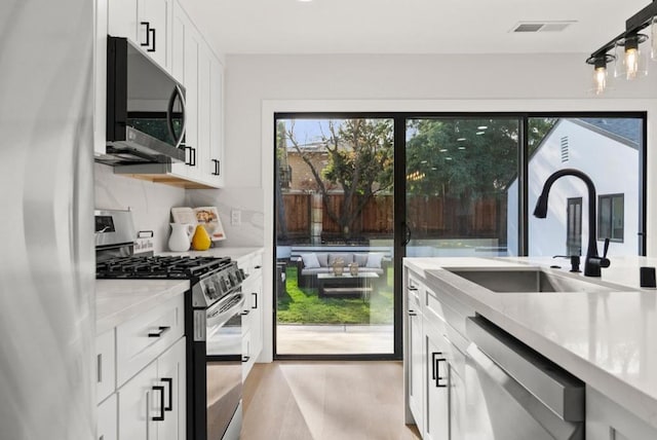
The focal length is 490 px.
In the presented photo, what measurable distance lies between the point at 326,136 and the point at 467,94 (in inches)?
47.2

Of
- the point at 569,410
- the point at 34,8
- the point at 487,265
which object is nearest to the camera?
the point at 34,8

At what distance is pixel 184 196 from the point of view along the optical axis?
3.94 meters

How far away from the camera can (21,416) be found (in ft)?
1.14

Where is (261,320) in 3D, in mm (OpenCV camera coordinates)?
(-533, 793, 3898)

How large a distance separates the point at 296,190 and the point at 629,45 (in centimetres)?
273

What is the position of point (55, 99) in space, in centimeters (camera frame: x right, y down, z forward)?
(-22, -10, 39)

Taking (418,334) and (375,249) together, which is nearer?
(418,334)

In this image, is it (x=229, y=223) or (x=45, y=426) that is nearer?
(x=45, y=426)

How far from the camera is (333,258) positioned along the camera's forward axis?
4.16 m

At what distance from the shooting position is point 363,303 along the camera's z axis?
4.15 metres

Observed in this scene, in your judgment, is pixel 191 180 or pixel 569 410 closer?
pixel 569 410

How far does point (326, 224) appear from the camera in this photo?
4.15 meters

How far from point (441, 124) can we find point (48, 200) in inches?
157

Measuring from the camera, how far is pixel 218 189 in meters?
3.99

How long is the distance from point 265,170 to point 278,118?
47 centimetres

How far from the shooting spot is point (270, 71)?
13.2 feet

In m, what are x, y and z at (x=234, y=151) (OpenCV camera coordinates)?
(-0.77, -0.56, 4.01)

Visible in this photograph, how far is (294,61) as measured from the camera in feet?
13.2

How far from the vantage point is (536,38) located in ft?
12.1

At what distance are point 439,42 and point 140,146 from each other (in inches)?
102

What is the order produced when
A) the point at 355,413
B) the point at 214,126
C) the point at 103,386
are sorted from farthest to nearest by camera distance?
the point at 214,126 → the point at 355,413 → the point at 103,386

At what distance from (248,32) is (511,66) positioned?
6.93 ft
